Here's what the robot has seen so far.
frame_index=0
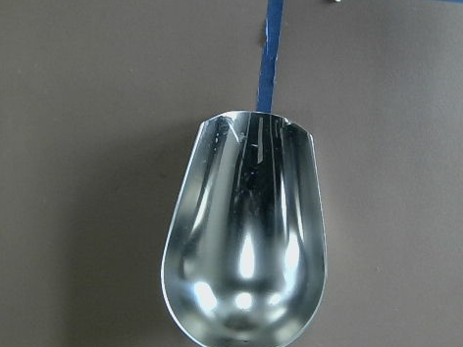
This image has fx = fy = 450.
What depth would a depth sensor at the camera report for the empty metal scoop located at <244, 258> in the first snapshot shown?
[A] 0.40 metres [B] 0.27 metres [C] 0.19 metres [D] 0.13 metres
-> B
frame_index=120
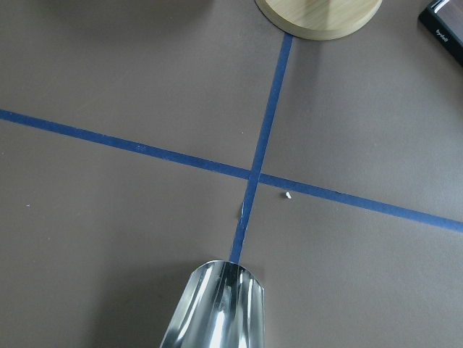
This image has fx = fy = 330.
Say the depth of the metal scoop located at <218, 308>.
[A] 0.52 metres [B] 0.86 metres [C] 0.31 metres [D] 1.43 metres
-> C
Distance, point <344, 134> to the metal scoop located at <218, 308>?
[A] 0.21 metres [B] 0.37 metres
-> A
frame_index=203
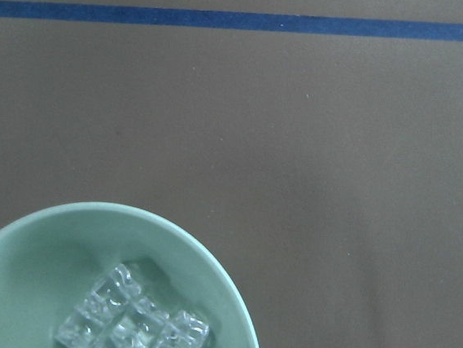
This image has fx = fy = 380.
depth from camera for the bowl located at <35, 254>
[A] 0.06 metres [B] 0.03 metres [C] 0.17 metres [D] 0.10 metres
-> C
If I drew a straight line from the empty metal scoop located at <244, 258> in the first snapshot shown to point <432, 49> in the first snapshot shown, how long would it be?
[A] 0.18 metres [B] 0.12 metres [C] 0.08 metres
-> A
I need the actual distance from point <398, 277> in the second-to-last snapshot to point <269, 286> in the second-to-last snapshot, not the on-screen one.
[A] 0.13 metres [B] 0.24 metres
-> A
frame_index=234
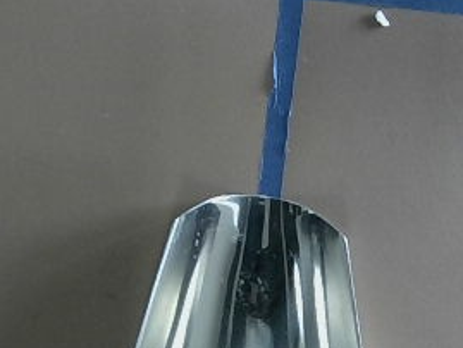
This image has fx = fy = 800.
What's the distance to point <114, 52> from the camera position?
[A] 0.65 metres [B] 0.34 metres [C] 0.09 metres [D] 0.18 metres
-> B
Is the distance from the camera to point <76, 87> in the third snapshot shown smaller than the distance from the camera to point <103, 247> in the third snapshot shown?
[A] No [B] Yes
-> A
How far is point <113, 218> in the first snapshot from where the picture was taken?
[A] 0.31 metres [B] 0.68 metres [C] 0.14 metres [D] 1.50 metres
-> A
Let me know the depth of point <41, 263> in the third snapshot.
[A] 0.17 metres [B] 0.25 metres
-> A
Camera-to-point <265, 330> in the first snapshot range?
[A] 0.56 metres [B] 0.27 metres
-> B
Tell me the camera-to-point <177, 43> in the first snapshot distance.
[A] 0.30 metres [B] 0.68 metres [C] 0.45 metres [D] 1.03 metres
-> A
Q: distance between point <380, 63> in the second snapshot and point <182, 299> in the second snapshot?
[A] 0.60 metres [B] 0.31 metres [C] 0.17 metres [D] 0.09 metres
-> B
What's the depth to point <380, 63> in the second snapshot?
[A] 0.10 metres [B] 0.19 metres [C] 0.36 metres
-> C
